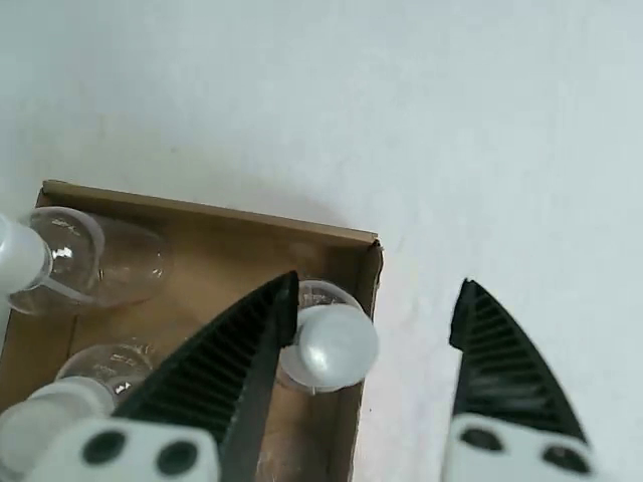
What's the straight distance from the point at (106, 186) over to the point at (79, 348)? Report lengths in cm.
9.2
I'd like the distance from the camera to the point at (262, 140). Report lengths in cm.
26.6
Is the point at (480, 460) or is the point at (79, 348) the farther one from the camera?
point at (79, 348)
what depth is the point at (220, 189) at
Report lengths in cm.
26.2
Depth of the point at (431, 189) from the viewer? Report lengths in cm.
26.4
